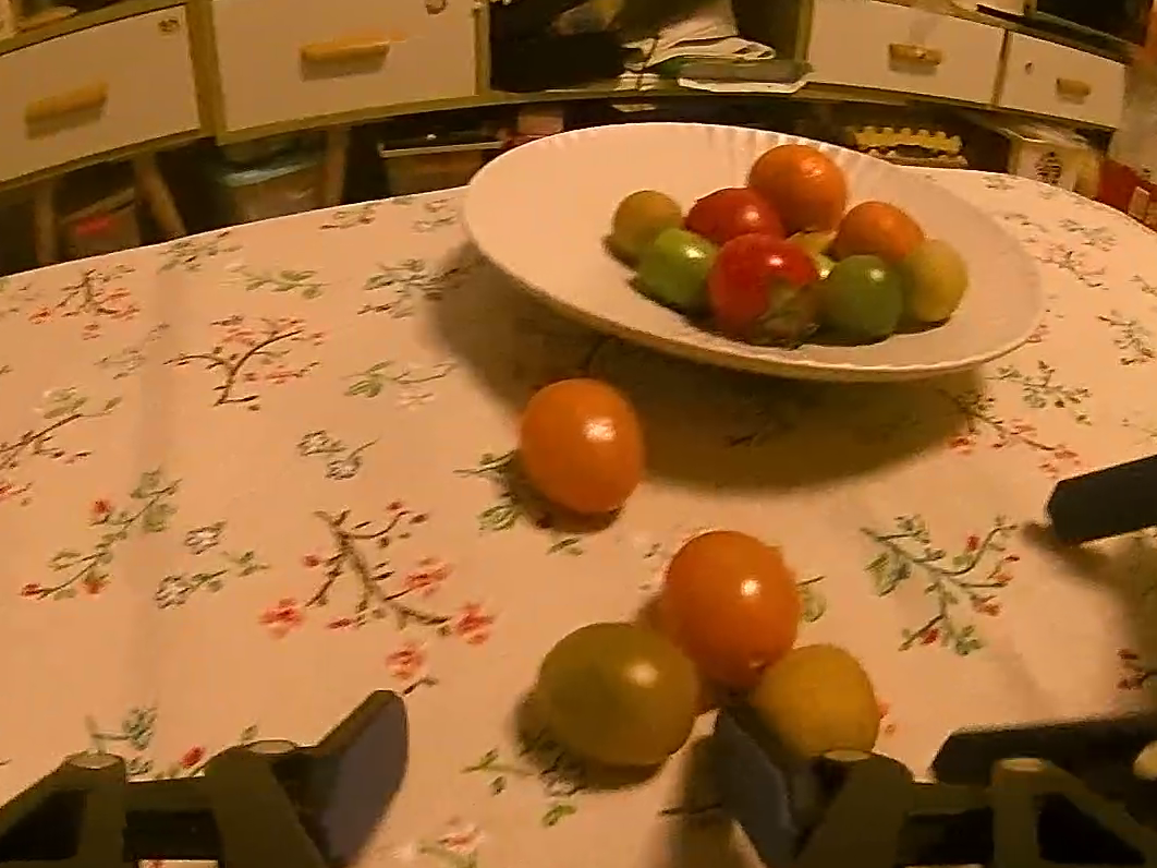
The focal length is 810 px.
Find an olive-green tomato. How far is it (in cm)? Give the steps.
Position in the image: (617, 694)
Endpoints: (538, 673), (695, 714)
Span in the image = √((695 - 538)² + (714 - 673)²) = 162 px
Actual span ≈ 3.1 cm
Depth = focal length × actual span / span in the image = 810 × 3.1 / 162 = 15.5 cm
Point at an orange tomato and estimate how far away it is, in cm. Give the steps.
Position in the image: (581, 437)
Endpoints: (581, 378), (581, 514)
Span in the image = 514 - 378 = 136 px
Actual span ≈ 3.5 cm
Depth = focal length × actual span / span in the image = 810 × 3.5 / 136 = 20.8 cm
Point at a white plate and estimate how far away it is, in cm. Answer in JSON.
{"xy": [538, 211], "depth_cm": 28.7}
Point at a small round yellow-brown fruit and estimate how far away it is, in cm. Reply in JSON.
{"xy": [816, 703], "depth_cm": 14.3}
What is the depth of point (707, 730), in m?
0.17
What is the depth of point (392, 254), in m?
0.32
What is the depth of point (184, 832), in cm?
8.3
